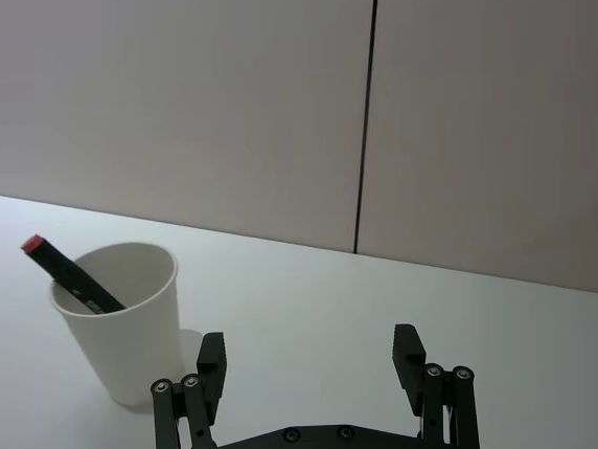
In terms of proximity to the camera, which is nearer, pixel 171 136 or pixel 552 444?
pixel 552 444

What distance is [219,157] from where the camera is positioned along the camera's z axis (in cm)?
50.5

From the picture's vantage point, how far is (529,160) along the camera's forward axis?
0.398m

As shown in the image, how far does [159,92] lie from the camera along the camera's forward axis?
0.482m

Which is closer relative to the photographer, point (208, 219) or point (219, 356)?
point (219, 356)

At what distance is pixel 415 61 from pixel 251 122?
0.616ft

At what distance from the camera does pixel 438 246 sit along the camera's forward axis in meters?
0.478

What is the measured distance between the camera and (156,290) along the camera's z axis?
1.160ft

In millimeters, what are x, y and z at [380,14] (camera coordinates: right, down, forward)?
(74, -192, 372)

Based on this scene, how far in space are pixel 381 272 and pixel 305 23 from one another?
0.281 m

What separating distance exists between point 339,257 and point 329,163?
0.120 meters

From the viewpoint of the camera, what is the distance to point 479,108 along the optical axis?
15.26 inches

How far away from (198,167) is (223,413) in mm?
299

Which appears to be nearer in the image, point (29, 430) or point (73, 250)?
point (29, 430)

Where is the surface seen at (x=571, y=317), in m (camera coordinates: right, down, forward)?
(0.281, 0.096, 0.421)

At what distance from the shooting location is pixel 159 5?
42.8 cm

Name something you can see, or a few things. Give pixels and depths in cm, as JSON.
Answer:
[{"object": "red cap", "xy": [33, 244], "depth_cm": 28.2}]

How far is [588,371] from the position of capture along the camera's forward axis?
1.209 ft
